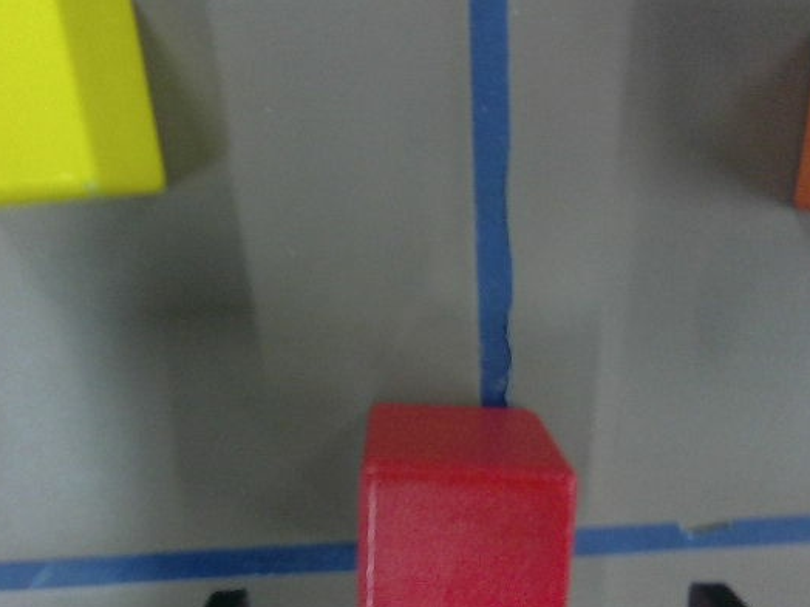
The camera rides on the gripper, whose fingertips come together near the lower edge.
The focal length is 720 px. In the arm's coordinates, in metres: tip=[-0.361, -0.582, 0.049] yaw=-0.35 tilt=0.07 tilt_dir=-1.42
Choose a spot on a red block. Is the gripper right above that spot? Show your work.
Red block: at (469, 530)
Where the gripper would land: (460, 592)
Offset right in the image ≈ 0.002 m
Offset up in the image ≈ 0.016 m
Image right, in the arm's axes = (cos(yaw), sin(yaw)) = (cos(-0.35), sin(-0.35)) = (0.939, -0.343)
Image up, in the arm's axes = (-sin(yaw), cos(yaw)) = (0.343, 0.939)
Move = offset right × image right + offset up × image up = 0.002 × (0.939, -0.343) + 0.016 × (0.343, 0.939) = (0.007, 0.014) m
Target = tip + move = (-0.361, -0.582) + (0.007, 0.014) = (-0.354, -0.568) m
Distance to move = √(0.007² + 0.014²) = 0.016 m
Lined up (within 0.02 m)? 0.016 < 0.02, so yes
